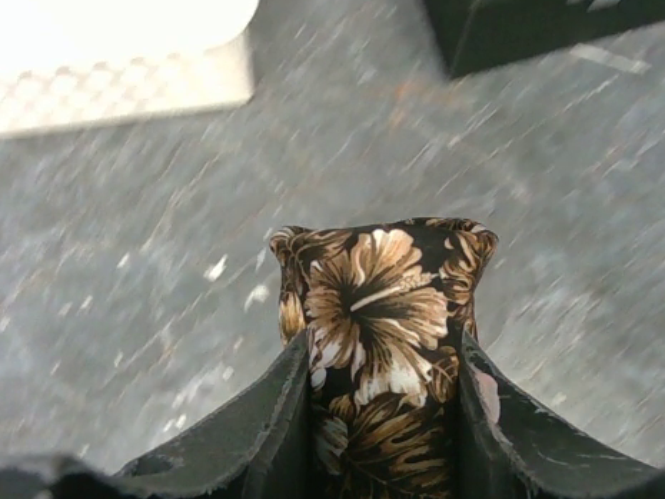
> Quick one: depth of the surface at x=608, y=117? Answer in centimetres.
32.2 cm
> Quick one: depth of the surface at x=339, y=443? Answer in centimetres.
8.1 cm
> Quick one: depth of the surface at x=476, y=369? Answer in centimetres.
10.5 cm
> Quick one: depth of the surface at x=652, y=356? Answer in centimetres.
30.0 cm
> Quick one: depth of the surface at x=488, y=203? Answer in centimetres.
31.7 cm
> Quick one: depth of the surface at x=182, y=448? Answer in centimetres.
7.7 cm
